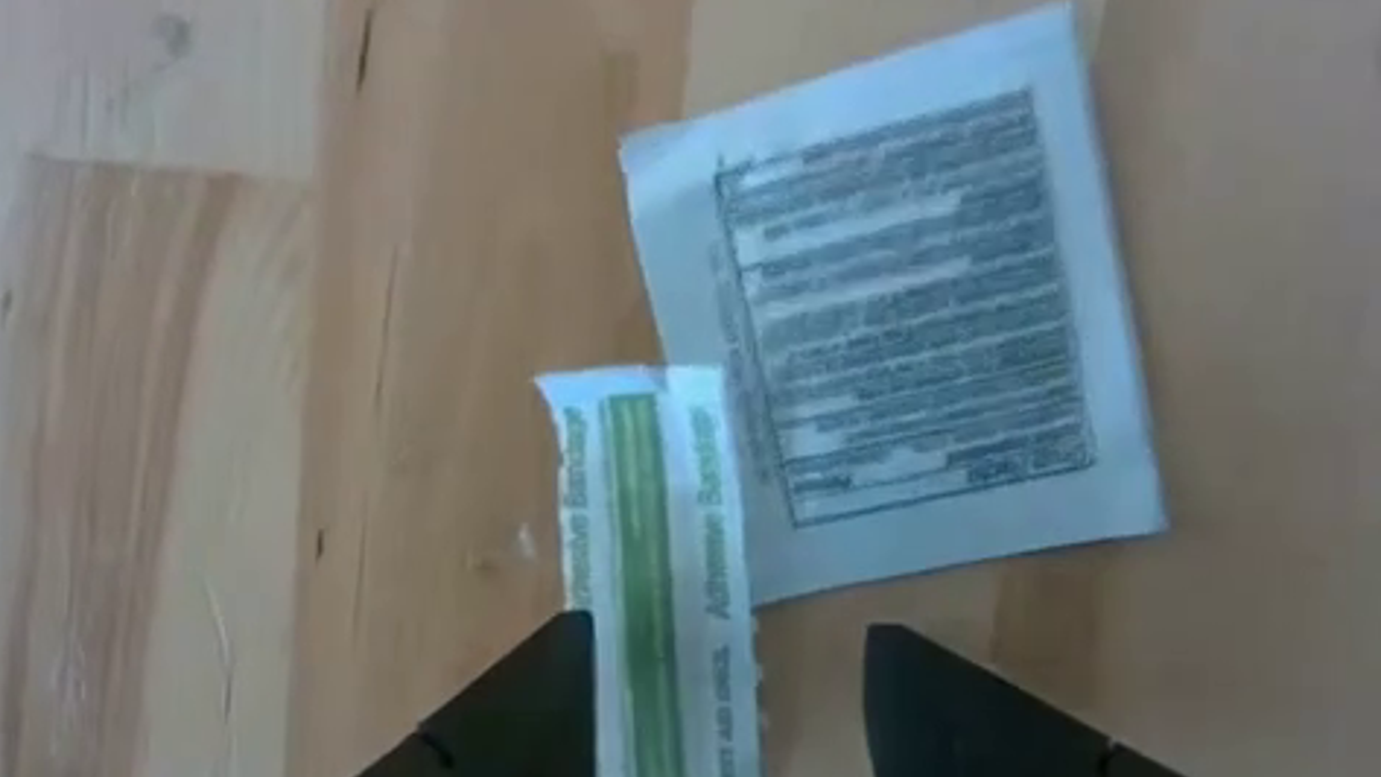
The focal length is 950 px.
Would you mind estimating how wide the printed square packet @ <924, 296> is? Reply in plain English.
Something like 2.0 in.
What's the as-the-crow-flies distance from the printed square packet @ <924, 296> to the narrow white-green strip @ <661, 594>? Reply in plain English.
approx 1.8 in
